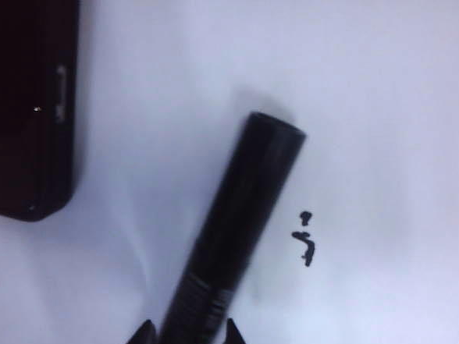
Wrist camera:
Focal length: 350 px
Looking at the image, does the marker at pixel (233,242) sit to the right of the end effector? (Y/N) Y
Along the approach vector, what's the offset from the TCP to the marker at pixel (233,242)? 0.013 m
